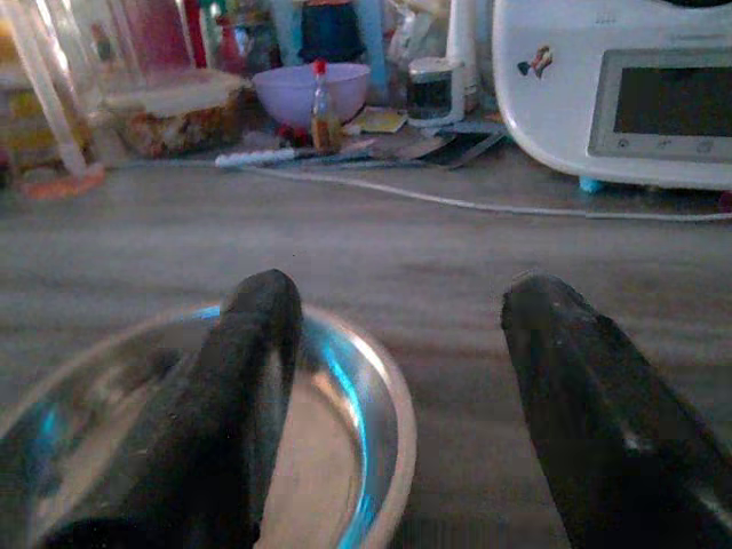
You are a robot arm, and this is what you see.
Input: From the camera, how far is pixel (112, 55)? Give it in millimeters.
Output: 448 millimetres.
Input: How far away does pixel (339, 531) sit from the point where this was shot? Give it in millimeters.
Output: 131 millimetres.
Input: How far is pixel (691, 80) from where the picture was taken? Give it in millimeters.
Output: 289 millimetres.
